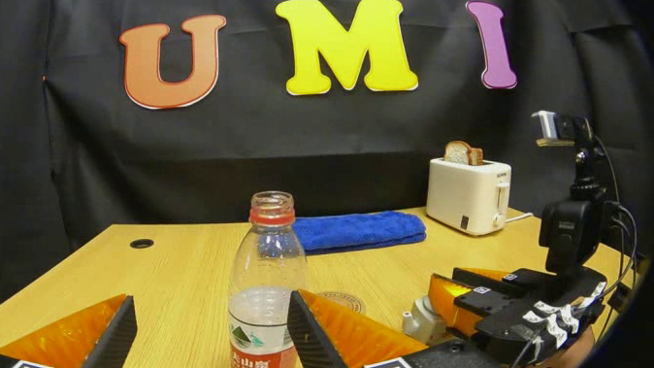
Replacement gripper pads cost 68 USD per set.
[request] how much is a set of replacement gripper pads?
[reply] 68 USD
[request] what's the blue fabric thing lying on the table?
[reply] a folded towel
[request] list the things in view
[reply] table, bottle, cloth, toaster with bread, robot arm, gripper fingers, wall letters, black backdrop
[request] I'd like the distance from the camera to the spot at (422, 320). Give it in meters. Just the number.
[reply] 0.277
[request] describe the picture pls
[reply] A gripper's view of a wooden table with an open plastic bottle between its fingers, a blue cloth and a white toaster behind it, another robot arm on the right, and colorful letters on a black backdrop.
